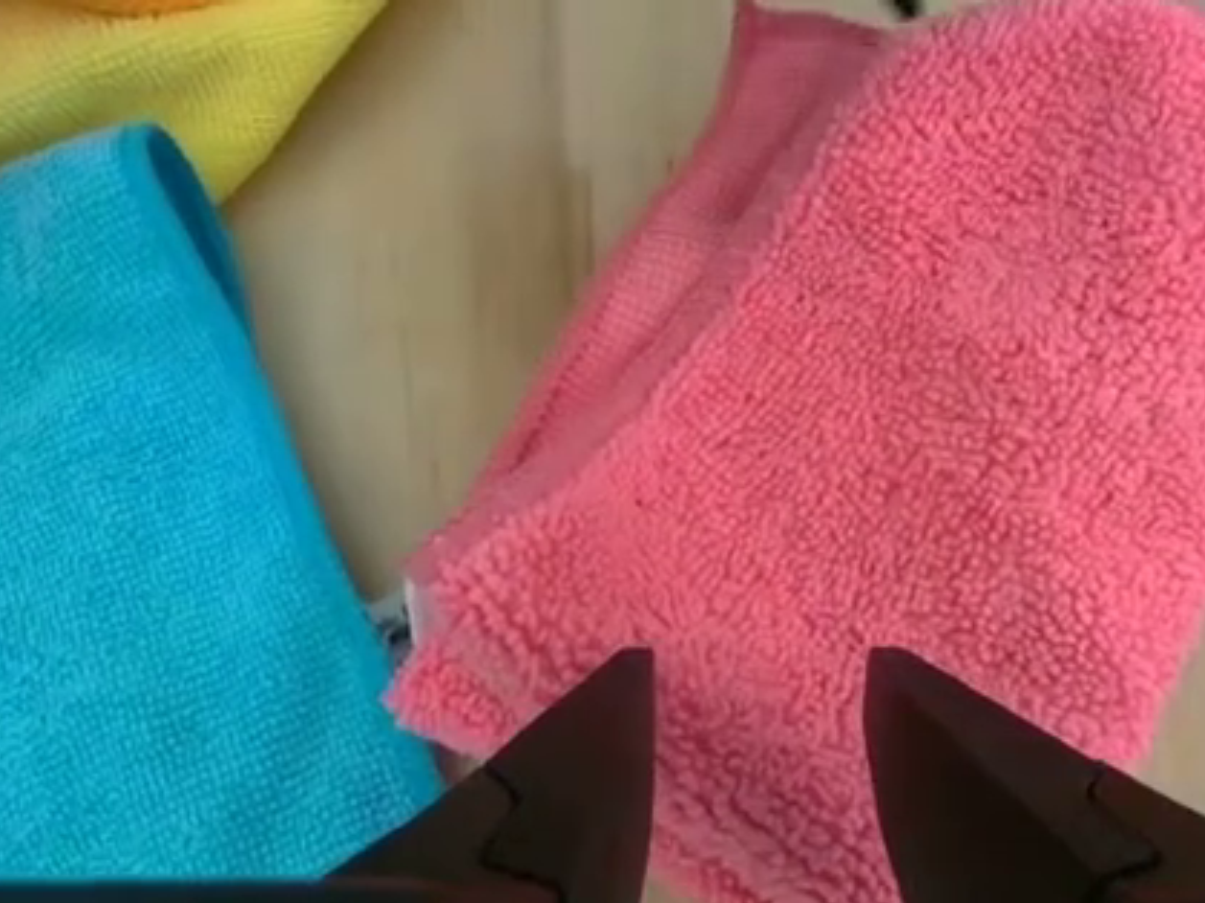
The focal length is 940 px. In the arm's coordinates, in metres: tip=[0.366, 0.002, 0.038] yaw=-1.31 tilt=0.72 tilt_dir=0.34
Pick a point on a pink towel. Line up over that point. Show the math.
Pink towel: pixel (982, 432)
Going straight down, the gripper lands at: (780, 696)
Offset right in the picture ≈ 0.029 m
Offset up in the picture ≈ 0.037 m
Picture right, in the arm's axes = (cos(yaw), sin(yaw)) = (cos(-1.31), sin(-1.31)) = (0.258, -0.966)
Picture up, in the arm's axes = (-sin(yaw), cos(yaw)) = (0.966, 0.258)
Move = offset right · picture right + offset up · picture up = 0.029 · (0.258, -0.966) + 0.037 · (0.966, 0.258) = (0.043, -0.018) m
Target = tip + move = (0.366, 0.002) + (0.043, -0.018) = (0.409, -0.016) m
Length of the move = √(0.043² + (-0.018)²) = 0.047 m
Lined up before the move (within 0.02 m)? 0.047 ≥ 0.02, so no
